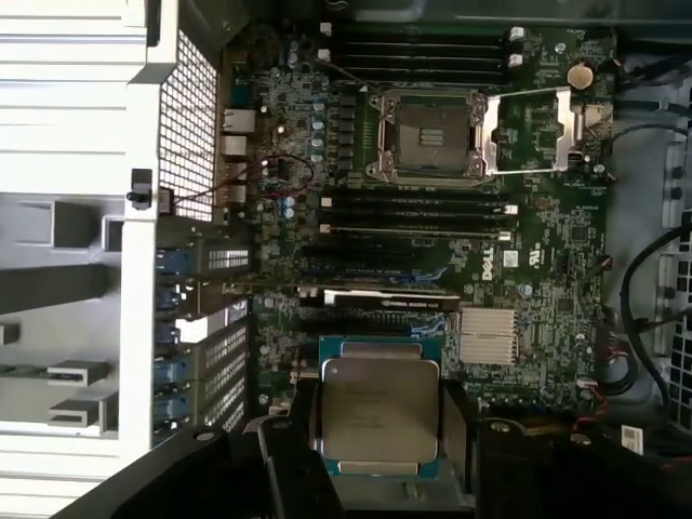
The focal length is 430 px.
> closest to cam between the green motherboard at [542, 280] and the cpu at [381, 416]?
The cpu.
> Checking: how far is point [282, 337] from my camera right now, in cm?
35.4 cm.
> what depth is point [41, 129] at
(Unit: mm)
382 mm.
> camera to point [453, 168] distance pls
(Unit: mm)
340 mm.
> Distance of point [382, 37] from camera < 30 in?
Yes.
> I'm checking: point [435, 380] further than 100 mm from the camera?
Yes.
